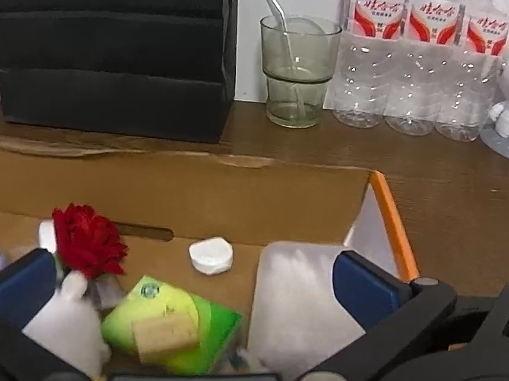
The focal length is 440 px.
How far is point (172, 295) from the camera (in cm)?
24.5
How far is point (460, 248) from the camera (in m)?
0.303
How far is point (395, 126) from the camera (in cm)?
47.5
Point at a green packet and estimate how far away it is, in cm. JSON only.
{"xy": [206, 327], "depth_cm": 22.6}
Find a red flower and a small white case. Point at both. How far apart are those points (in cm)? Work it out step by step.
Red flower: pixel (88, 241), depth ~ 26.6 cm
Small white case: pixel (211, 256), depth ~ 28.6 cm
Difference in the image plane ~ 7.8 cm
Depth difference = 28.6 - 26.6 = 2.0 cm
Straight-line distance = sqrt(difference in the image plane**2 + depth difference**2) = sqrt(7.8**2 + 2.0**2) = 8.1 cm
